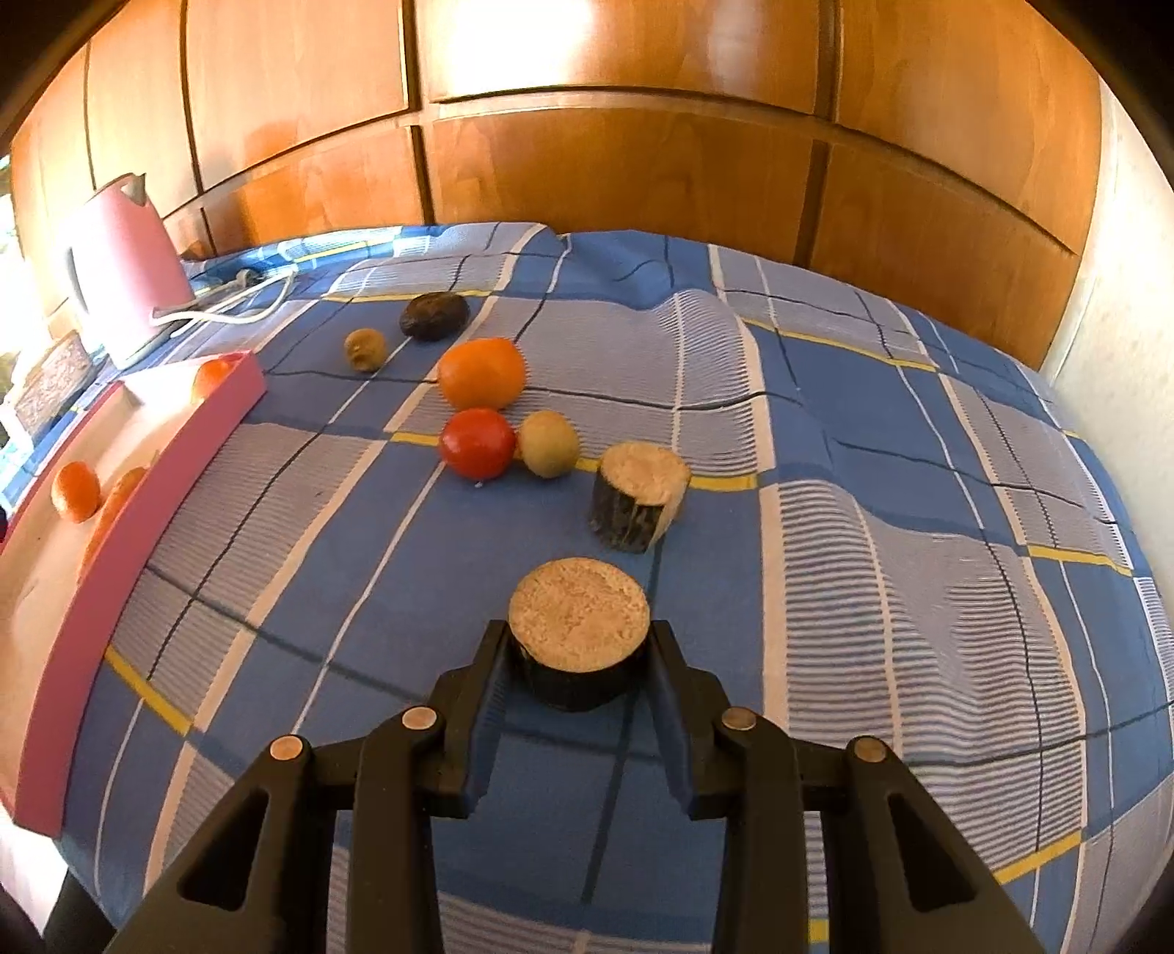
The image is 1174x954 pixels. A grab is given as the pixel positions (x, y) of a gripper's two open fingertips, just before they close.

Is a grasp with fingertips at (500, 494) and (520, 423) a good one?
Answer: Yes

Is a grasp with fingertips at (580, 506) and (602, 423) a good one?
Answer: No

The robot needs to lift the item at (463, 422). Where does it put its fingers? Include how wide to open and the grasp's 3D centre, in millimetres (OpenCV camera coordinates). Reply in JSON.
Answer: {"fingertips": [[503, 495], [515, 420]], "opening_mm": 45, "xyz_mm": [-27, -23, 179]}

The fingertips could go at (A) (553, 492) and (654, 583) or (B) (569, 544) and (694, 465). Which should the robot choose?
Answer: B

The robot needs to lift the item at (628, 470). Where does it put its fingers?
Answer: [[564, 491], [712, 513]]

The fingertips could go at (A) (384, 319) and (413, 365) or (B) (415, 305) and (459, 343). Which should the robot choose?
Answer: B

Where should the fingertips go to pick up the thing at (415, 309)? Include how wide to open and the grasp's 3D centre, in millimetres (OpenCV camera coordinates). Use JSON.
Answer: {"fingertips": [[387, 338], [485, 309]], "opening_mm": 67, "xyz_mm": [-91, -122, 264]}

